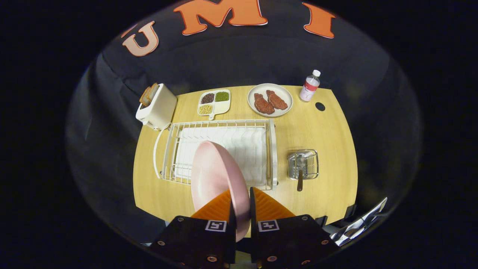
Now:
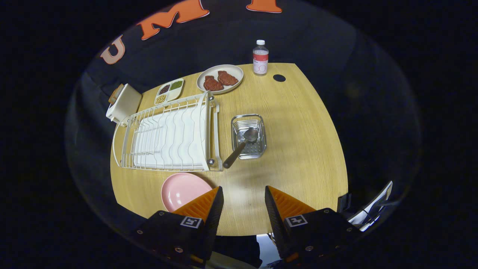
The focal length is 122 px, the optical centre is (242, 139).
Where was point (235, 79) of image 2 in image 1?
[285, 103]
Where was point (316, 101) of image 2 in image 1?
[345, 133]
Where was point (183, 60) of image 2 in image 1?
[228, 69]
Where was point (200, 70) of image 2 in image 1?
[246, 83]
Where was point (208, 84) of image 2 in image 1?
[259, 104]
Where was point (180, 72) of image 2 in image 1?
[222, 80]
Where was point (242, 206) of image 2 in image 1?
hidden
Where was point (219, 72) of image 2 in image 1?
[268, 92]
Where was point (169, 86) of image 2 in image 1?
[214, 96]
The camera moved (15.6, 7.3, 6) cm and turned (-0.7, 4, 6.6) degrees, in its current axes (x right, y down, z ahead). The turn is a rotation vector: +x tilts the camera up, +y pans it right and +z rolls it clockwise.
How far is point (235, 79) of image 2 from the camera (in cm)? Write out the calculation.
Match in image 1: (285, 103)
Lens distortion: too large to triangulate
Depth ≈ 42.7 cm
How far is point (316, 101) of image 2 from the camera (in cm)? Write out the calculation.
Match in image 1: (345, 133)
Lens distortion: too large to triangulate
Depth ≈ 38.2 cm
